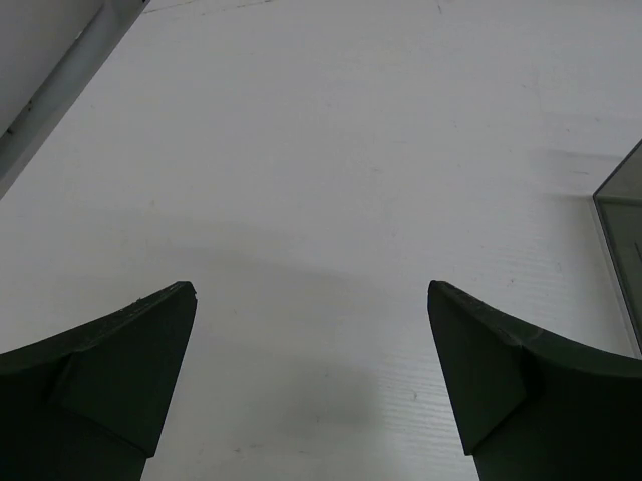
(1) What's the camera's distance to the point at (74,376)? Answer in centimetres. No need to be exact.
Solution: 8cm
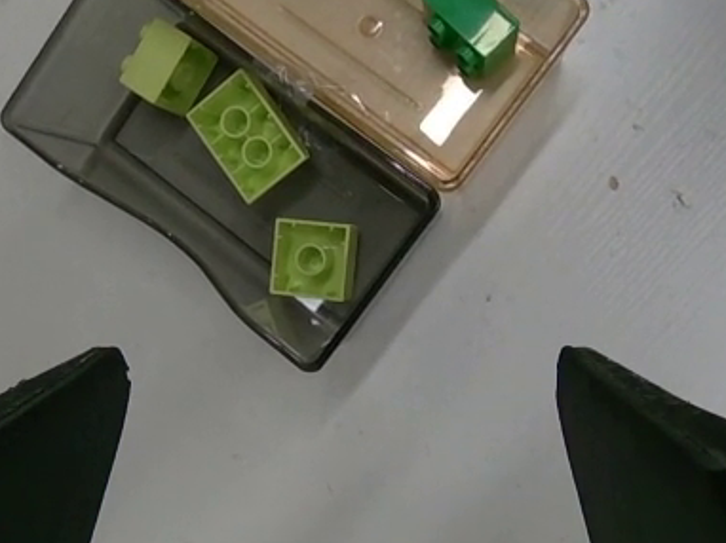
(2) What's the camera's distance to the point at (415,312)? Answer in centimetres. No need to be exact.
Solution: 32cm
